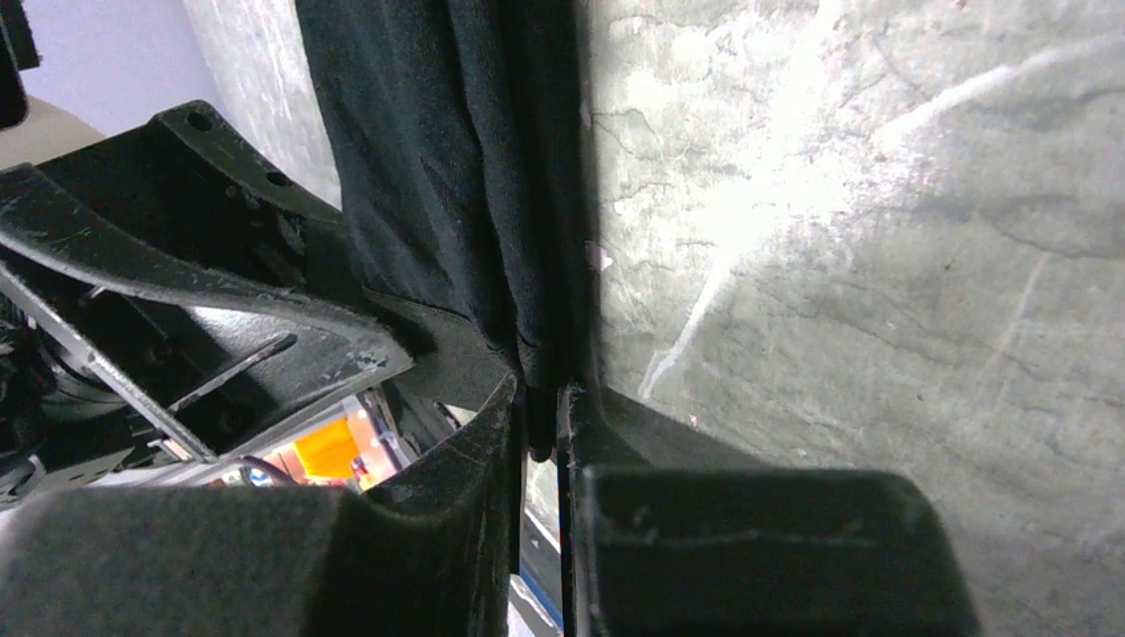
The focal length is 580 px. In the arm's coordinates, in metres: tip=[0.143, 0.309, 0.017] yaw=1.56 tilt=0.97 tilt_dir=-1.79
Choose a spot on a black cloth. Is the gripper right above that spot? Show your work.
Black cloth: at (443, 73)
Spot straight below the gripper: (570, 378)
Offset right in the image ≈ -0.019 m
Offset up in the image ≈ 0.076 m
Image right, in the arm's axes = (cos(yaw), sin(yaw)) = (cos(1.56), sin(1.56)) = (0.011, 1.000)
Image up, in the arm's axes = (-sin(yaw), cos(yaw)) = (-1.000, 0.011)
Move = offset right × image right + offset up × image up = -0.019 × (0.011, 1.000) + 0.076 × (-1.000, 0.011) = (-0.076, -0.018) m
New position = tip + move = (0.143, 0.309) + (-0.076, -0.018) = (0.067, 0.291) m
Length of the move = √((-0.076)² + (-0.018)²) = 0.078 m
Lined up (within 0.02 m)? 0.078 ≥ 0.02, so no
